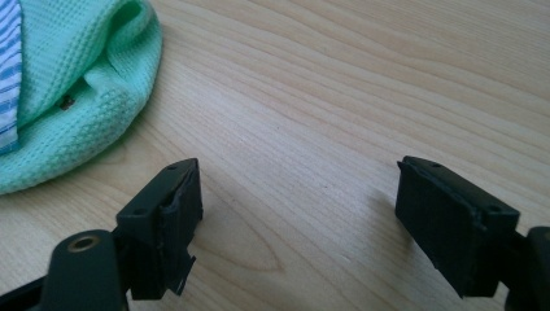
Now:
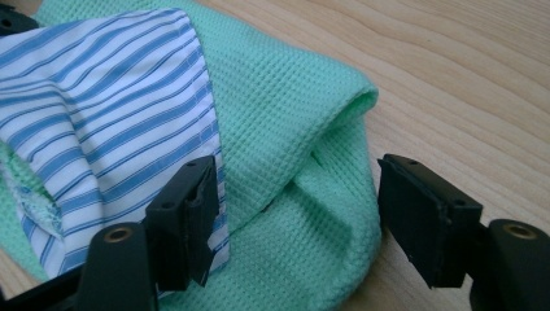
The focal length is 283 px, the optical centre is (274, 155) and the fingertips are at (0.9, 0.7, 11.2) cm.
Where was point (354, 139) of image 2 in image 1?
[144, 50]
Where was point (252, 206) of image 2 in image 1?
[43, 97]
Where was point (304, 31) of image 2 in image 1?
out of view
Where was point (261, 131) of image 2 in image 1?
[56, 38]
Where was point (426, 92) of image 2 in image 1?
[221, 22]
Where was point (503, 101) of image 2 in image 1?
[281, 23]
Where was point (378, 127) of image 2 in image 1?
[176, 48]
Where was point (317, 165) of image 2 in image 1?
[113, 70]
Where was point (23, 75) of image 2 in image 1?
out of view
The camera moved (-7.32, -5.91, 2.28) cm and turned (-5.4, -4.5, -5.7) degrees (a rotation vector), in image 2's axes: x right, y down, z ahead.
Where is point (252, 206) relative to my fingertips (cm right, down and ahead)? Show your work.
In image 1: (43, 97)
Lens distortion: small
With the camera's turn undone = (43, 97) rotated by (5.4, 4.5, 5.7) degrees = (80, 52)
Shift in x = 80 - 252 = -172 px
Pixels from centre = 80 - 274 = -194 px
Depth = (focal length × move right - pixels from centre × move ahead) / shift = (283 × (-7.32) - (-194) × 2.28) / (-172) = (-2071.56 - (-442.32)) / (-172) = -1629.24 / (-172) = 9.5 cm
Right of the camera = (x - centre x) × depth / focal length = (252 - 274) × 9.5 / 283 = -0.7 cm
Down from the camera = (y - centre y) × depth / focal length = (206 - 155) × 9.5 / 283 = 1.7 cm
Offset = (right, down, depth) - fingertips = (-0.7, 1.7, 9.5) - (0.9, 0.7, 11.2) = (-1.6, 1.0, -1.7) cm
If I closed now, would that point be between the fingertips? yes
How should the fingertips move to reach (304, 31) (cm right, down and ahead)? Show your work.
In image 1: out of view, so can't triangulate
Estimated depth ≈ 14.6 cm
Right of the camera = (x - centre x) × depth / focal length = (304 - 274) × 14.6 / 283 = 1.5 cm
Down from the camera = (y - centre y) × depth / focal length = (31 - 155) × 14.6 / 283 = -6.4 cm
Offset = (right, down, depth) - fingertips = (1.5, -6.4, 14.6) - (0.9, 0.7, 11.2) = (0.6, -7.1, 3.4) cm
If I closed now, would that point be between the fingertips? no
